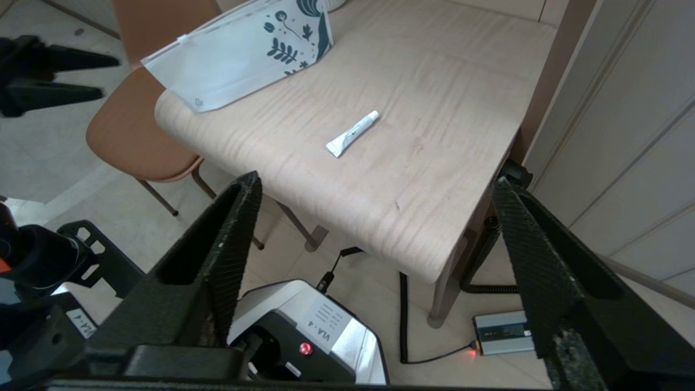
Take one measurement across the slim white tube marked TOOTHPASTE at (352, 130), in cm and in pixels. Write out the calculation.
Physical size ≈ 7.1 cm
Edge pixels: (331, 152), (372, 111)
Size in pixels = sqrt((372 - 331)^2 + (152 - 111)^2) = 58 px
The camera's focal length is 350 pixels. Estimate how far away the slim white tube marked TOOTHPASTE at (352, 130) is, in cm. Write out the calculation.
Depth = focal length * physical size / size in pixels = 350 * 7.1 / 58 = 42.8 cm
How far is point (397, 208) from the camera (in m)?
0.369
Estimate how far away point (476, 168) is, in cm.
37.5
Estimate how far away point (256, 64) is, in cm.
45.7
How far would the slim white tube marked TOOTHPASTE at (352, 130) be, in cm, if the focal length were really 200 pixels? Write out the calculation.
Depth = focal length * physical size / size in pixels = 200 * 7.1 / 58 = 24.5 cm
